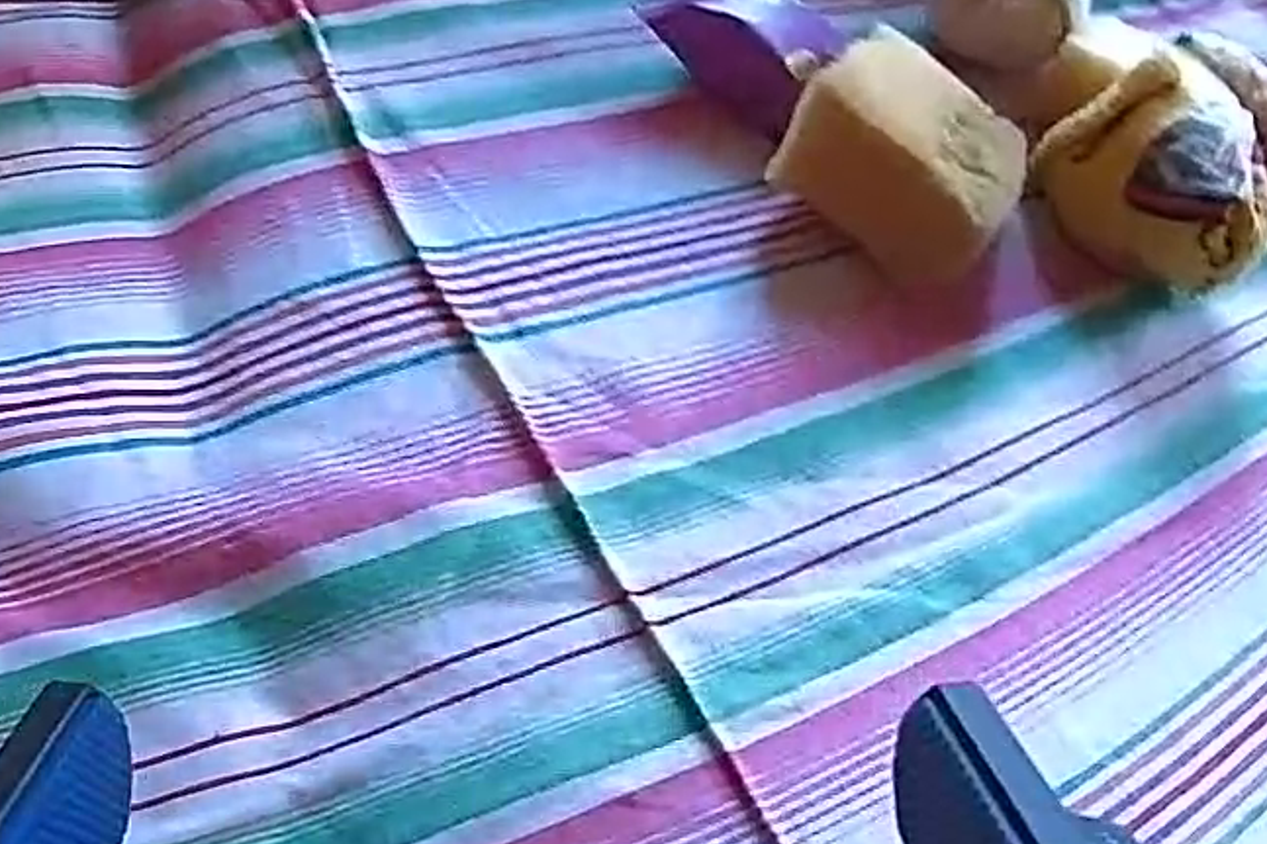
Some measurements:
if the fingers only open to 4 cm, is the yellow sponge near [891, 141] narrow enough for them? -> Nope
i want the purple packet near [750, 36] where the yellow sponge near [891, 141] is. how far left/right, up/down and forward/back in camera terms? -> Right 2.6 cm, down 3.9 cm and back 4.9 cm
